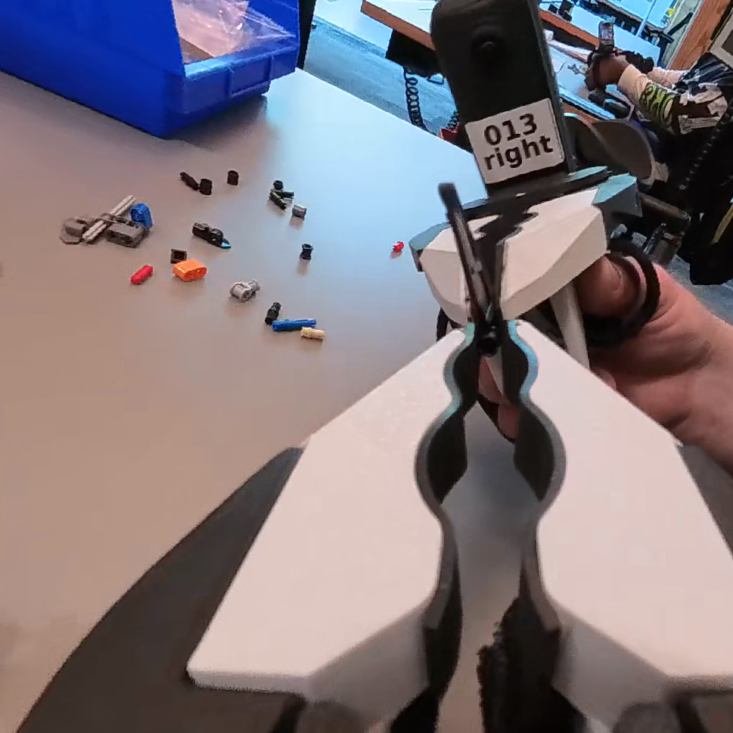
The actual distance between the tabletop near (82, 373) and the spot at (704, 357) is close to 279 mm.
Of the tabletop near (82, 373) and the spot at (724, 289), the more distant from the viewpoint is the spot at (724, 289).
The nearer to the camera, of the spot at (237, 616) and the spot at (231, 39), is the spot at (237, 616).
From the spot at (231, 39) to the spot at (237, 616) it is 578 mm.
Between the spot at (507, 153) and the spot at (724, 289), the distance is 2975 mm.
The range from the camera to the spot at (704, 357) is 267 mm.
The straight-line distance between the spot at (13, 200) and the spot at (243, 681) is 370 mm.
